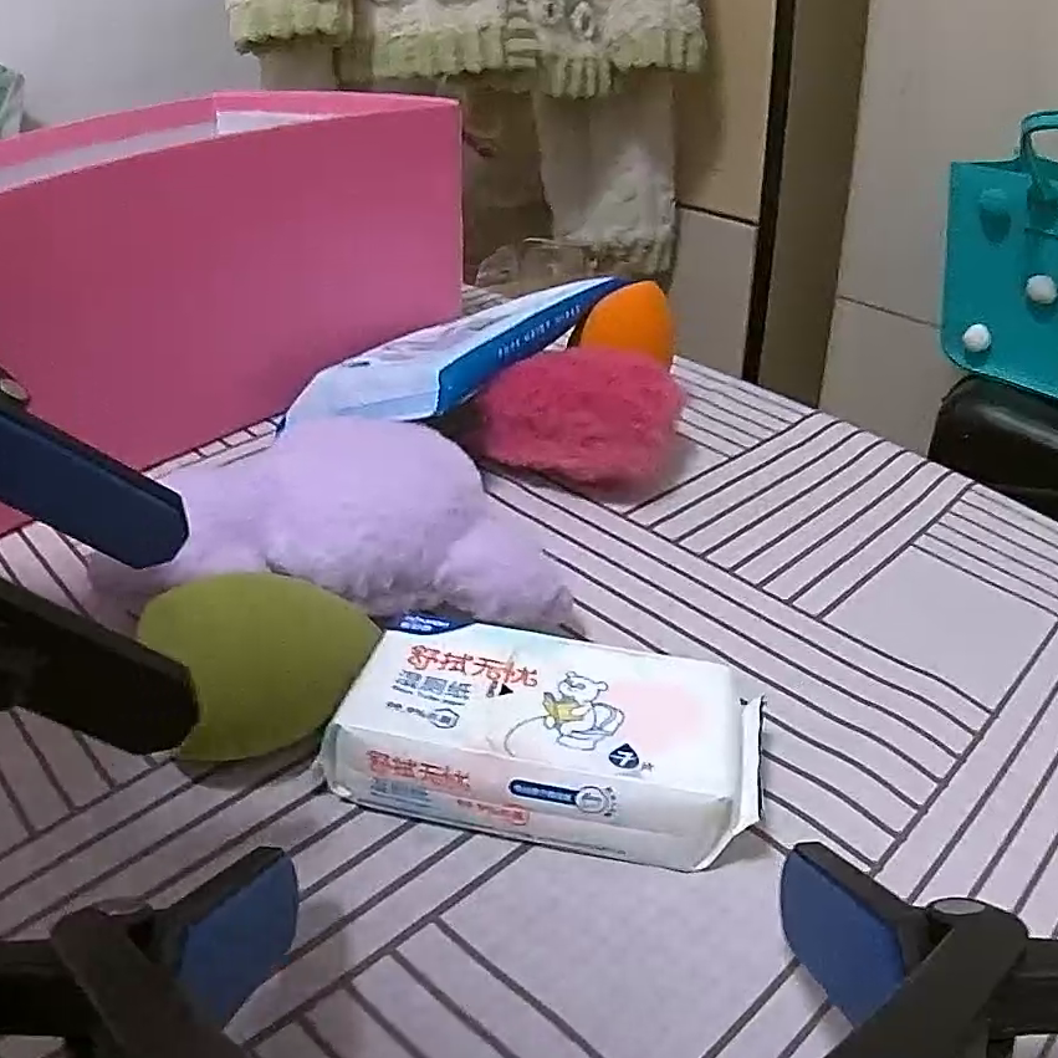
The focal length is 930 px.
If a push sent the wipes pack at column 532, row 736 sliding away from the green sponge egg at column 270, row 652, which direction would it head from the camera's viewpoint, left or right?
right
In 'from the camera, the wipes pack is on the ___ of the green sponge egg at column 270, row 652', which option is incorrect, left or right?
left
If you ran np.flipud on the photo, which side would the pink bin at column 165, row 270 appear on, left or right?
left
